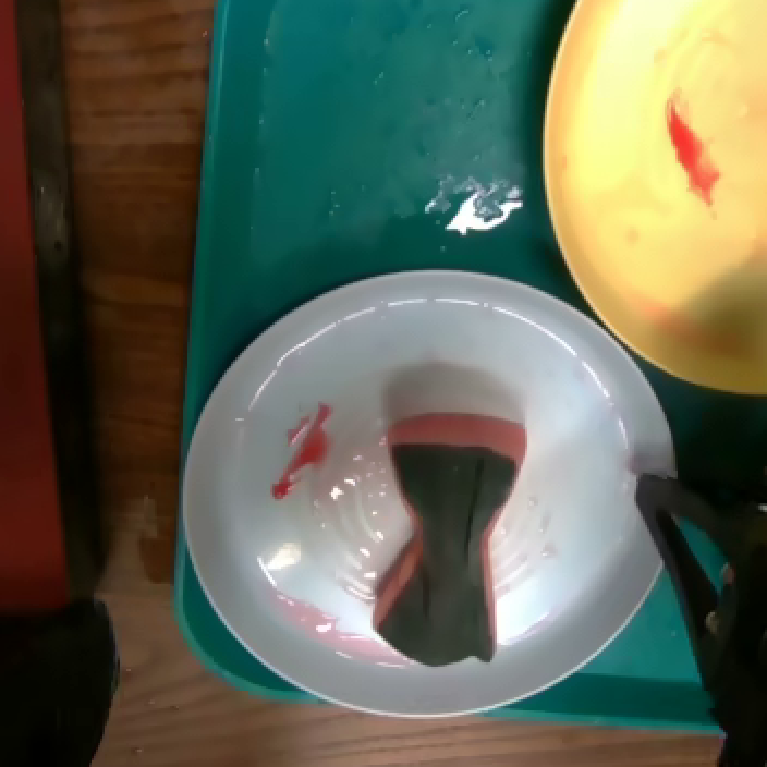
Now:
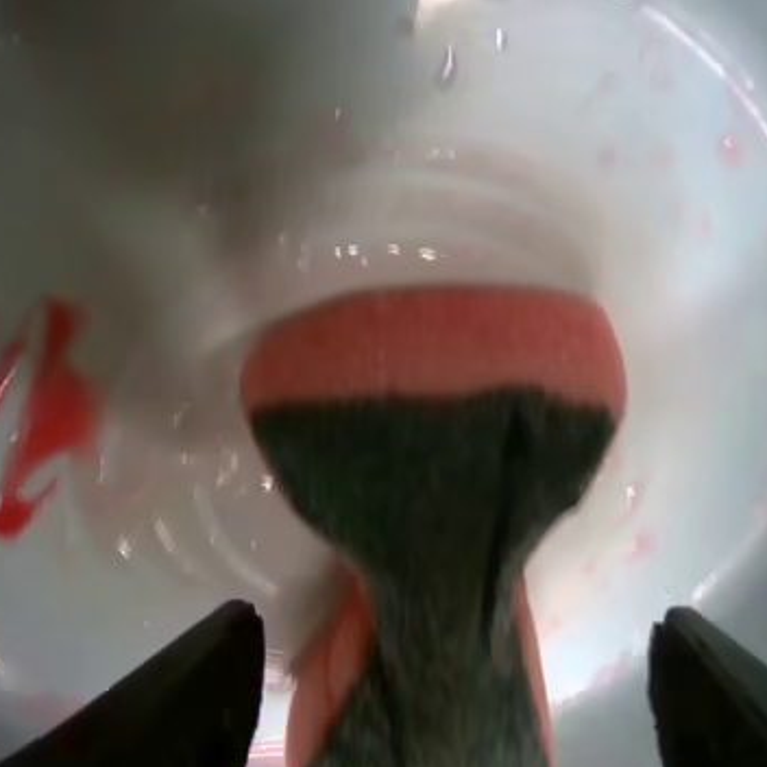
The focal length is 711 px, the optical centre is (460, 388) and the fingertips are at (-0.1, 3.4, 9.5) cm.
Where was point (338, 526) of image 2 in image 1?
[418, 486]
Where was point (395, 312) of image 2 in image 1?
[446, 423]
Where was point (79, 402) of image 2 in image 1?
[321, 444]
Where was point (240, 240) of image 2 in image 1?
[393, 391]
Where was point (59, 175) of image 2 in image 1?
[338, 362]
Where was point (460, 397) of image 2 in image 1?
[461, 448]
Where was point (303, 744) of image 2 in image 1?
[384, 608]
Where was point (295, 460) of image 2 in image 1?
[407, 462]
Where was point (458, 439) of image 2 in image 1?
[460, 464]
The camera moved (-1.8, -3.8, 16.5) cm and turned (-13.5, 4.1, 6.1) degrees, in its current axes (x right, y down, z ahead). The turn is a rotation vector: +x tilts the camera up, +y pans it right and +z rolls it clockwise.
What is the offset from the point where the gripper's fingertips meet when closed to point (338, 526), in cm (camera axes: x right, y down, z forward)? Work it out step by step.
Match in image 1: (418, 486)
Lens distortion: small
Corrected for the turn = (418, 486) rotated by (13.5, -4.1, -6.1) degrees = (369, 325)
Disparity in y = 325 - 526 = -201 px
Pixels from centre = 325 - 388 = -63 px
Depth = (focal length · move down - pixels from centre · move ahead) / disparity = (711 · (-3.8) - (-63) · 16.5) / (-201) = (-2701.8 - (-1039.5)) / (-201) = -1662.3 / (-201) = 8.3 cm
Right of the camera = (x - centre x) · depth / focal length = (338 - 460) · 8.3 / 711 = -1.4 cm
Down from the camera = (y - centre y) · depth / focal length = (526 - 388) · 8.3 / 711 = 1.6 cm
Offset = (right, down, depth) - fingertips = (-1.4, 1.6, 8.3) - (-0.1, 3.4, 9.5) = (-1.3, -1.8, -1.2) cm
Between the fingers? no
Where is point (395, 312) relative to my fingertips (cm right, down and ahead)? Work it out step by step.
Match in image 1: (446, 423)
Lens distortion: small
Corrected for the turn = (446, 423) rotated by (13.5, -4.1, -6.1) degrees = (389, 258)
Disparity in y = 258 - 312 = -54 px
Pixels from centre = 258 - 388 = -130 px
Depth = (focal length · move down - pixels from centre · move ahead) / disparity = (711 · (-3.8) - (-130) · 16.5) / (-54) = (-2701.8 - (-2145)) / (-54) = -556.8 / (-54) = 10.3 cm
Right of the camera = (x - centre x) · depth / focal length = (395 - 460) · 10.3 / 711 = -0.9 cm
Down from the camera = (y - centre y) · depth / focal length = (312 - 388) · 10.3 / 711 = -1.1 cm
Offset = (right, down, depth) - fingertips = (-0.9, -1.1, 10.3) - (-0.1, 3.4, 9.5) = (-0.8, -4.5, 0.8) cm
Between the fingers? no
